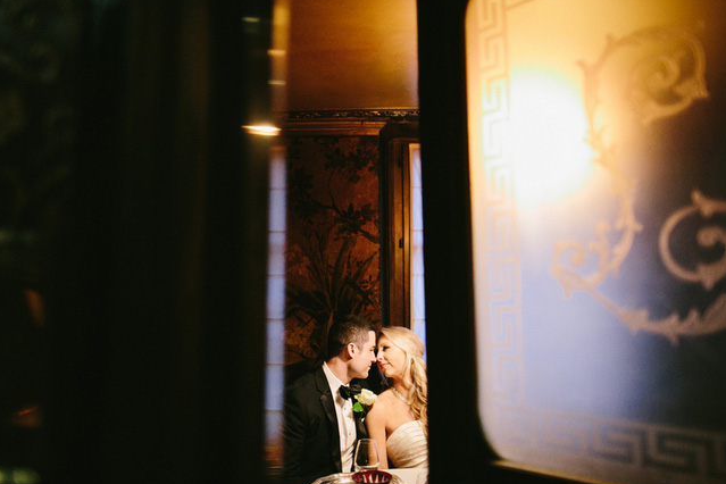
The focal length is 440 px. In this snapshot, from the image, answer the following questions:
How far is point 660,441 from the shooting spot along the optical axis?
0.62 m

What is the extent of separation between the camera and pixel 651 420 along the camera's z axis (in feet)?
2.07

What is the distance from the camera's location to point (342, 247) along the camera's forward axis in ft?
10.8

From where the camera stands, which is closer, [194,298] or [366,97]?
[194,298]

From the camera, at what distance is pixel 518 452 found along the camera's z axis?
2.37ft

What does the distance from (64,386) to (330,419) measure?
164 cm

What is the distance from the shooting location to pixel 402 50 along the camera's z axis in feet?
7.81

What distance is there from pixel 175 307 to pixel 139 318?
2.4 inches

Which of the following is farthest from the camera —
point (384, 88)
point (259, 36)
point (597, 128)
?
point (384, 88)

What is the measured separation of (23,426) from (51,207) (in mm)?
375

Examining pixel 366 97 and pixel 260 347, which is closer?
pixel 260 347

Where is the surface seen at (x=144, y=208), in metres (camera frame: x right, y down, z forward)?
(-0.36, -0.06, 0.74)

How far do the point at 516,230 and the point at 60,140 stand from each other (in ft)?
2.72

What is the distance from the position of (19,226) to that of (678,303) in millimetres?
1076

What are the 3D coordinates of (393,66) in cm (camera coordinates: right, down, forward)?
(18, -104, 258)

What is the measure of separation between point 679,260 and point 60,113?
105cm

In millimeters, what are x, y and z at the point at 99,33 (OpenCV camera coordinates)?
(-473, -375, 791)

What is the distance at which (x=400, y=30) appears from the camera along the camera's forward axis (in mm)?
2192

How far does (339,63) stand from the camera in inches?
101

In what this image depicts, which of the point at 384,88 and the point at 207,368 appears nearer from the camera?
the point at 207,368

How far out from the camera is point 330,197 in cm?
332

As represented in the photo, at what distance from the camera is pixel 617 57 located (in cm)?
69

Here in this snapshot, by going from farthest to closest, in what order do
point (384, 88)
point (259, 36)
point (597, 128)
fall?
point (384, 88), point (259, 36), point (597, 128)
